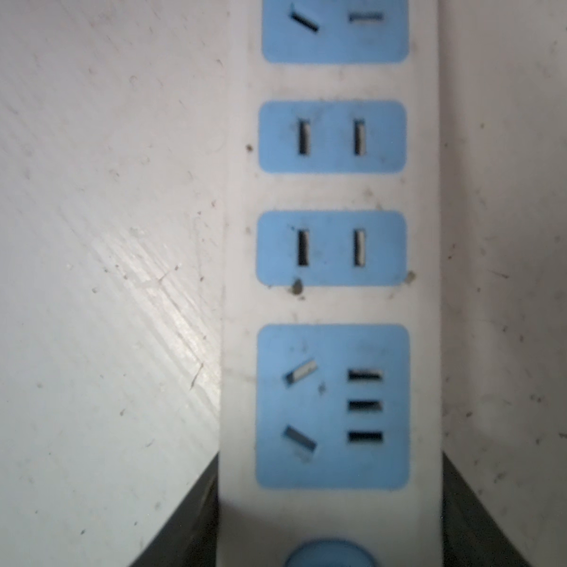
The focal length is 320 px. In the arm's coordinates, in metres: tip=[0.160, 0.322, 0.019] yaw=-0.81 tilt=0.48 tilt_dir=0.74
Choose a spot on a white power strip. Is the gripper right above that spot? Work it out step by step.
White power strip: at (330, 475)
Spot straight below the gripper: (327, 460)
Gap right in the picture ≈ 0.000 m
Gap up in the picture ≈ 0.009 m, after correcting for the viewing angle (in raw pixels, the point is below the landing spot)
Picture right, in the arm's axes = (cos(yaw), sin(yaw)) = (cos(-0.81), sin(-0.81)) = (0.689, -0.724)
Picture up, in the arm's axes = (-sin(yaw), cos(yaw)) = (0.724, 0.689)
Move = gap right × picture right + gap up × picture up = 0.000 × (0.689, -0.724) + 0.009 × (0.724, 0.689) = (0.007, 0.006) m
Goal = tip + move = (0.160, 0.322) + (0.007, 0.006) = (0.167, 0.328) m
Distance to move = √(0.007² + 0.006²) = 0.009 m
Lined up (within 0.02 m)? 0.009 < 0.02, so yes
